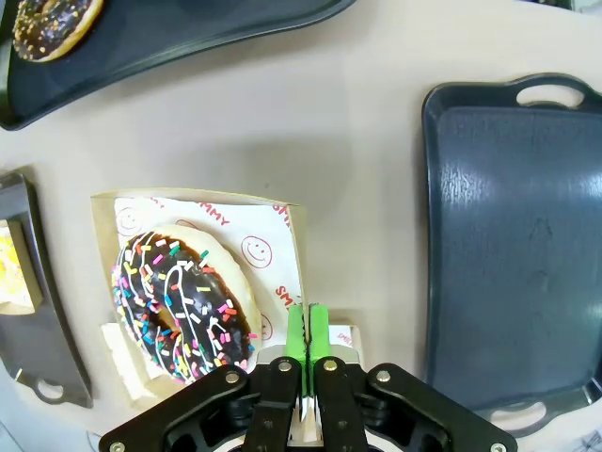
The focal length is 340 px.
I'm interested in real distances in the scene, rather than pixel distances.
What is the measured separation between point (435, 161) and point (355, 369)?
0.24 meters

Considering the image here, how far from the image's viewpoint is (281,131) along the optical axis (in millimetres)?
313

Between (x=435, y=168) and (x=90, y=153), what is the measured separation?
381mm

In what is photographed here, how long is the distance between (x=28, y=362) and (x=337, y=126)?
680mm

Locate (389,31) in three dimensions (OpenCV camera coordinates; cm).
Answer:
(8.3, -18.9, 27.4)

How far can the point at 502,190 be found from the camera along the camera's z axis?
0.944ft

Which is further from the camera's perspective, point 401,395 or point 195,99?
point 195,99

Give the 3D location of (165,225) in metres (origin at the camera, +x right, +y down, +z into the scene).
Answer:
(-0.065, -0.004, 0.153)

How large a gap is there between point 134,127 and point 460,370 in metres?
0.46

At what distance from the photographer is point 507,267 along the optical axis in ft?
1.00

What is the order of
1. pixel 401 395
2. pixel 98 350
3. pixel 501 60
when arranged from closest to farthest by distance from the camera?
1. pixel 401 395
2. pixel 501 60
3. pixel 98 350

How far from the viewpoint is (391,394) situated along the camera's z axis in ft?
0.29

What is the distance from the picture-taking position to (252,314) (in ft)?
0.48

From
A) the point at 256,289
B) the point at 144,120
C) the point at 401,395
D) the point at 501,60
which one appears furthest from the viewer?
the point at 144,120

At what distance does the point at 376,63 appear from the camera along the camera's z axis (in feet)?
0.93

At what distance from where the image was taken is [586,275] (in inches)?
11.41

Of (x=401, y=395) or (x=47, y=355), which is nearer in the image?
(x=401, y=395)

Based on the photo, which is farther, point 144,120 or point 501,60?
point 144,120

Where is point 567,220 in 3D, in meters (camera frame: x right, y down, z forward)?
(0.280, -0.013, 0.282)

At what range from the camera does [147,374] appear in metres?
0.19

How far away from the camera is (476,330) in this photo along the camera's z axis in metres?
0.33

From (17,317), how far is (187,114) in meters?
0.49

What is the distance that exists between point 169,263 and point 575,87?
0.36 metres
